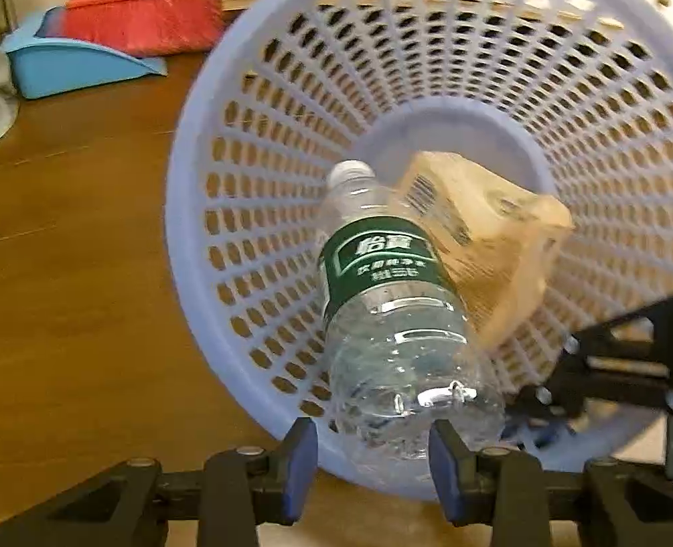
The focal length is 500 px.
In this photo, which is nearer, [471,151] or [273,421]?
[273,421]

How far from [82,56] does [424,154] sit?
1.866 ft

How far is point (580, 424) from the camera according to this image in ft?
0.642

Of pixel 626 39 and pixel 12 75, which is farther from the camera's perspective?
pixel 12 75

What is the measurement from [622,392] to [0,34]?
872 mm

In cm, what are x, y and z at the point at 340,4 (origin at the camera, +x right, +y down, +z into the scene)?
(0.0, -11.7, 19.4)

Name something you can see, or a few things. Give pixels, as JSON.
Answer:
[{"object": "bottle", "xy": [395, 311]}]

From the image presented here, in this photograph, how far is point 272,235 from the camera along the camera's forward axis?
0.255 metres

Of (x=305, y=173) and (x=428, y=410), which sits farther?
(x=305, y=173)

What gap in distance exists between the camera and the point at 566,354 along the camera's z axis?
19.8 cm

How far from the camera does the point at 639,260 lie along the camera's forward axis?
21.7 centimetres

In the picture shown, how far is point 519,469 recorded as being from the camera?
89 millimetres

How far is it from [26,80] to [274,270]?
0.628 meters

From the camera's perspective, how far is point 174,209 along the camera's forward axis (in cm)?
19.8

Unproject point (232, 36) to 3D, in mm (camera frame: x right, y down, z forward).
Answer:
(-43, -96, 183)

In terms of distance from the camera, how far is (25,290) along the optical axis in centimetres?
38.3

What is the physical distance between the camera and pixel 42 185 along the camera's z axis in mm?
485

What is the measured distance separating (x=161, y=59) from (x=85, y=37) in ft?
0.465
